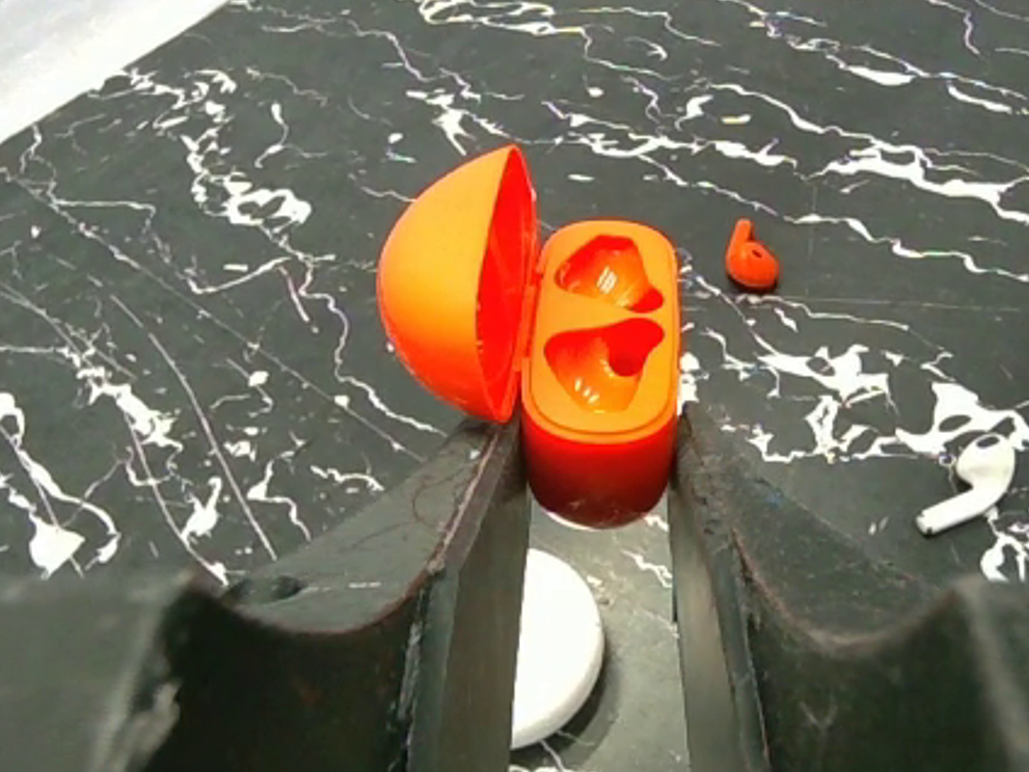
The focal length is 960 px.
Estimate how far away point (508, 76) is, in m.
0.44
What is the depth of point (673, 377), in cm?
12.3
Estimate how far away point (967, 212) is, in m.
0.33
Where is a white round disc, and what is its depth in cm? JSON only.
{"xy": [561, 620], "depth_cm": 23.8}
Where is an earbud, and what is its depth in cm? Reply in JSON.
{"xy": [986, 467], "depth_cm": 25.3}
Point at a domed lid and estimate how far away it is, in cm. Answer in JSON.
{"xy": [459, 260], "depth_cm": 11.7}
